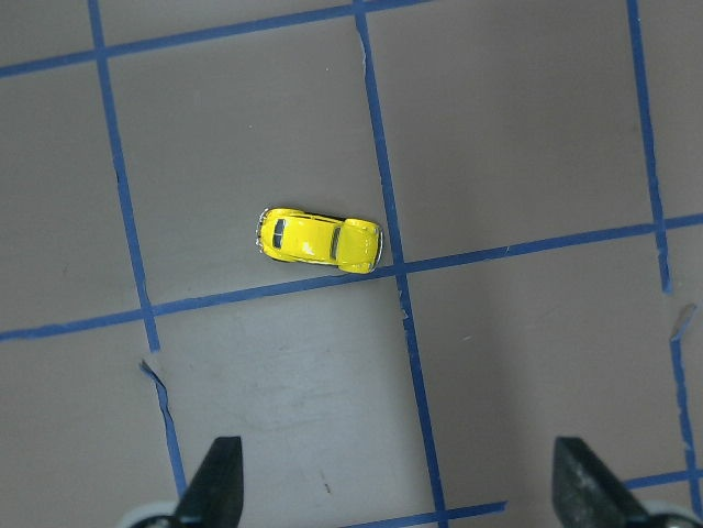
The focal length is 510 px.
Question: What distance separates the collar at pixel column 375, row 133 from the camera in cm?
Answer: Collar not visible

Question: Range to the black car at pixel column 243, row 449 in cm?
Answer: Black car not visible

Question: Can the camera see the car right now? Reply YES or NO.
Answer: YES

